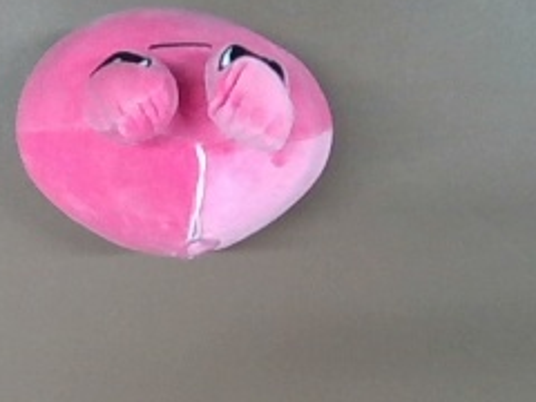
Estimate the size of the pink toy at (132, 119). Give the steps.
Actual size ≈ 18.6 cm
Edge pixels: (24, 84), (315, 180)
Size in pixels = √((315 − 24)² + (180 − 84)²) = 306 px
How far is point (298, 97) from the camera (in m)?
0.501
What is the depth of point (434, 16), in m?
0.588
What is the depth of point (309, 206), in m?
0.618
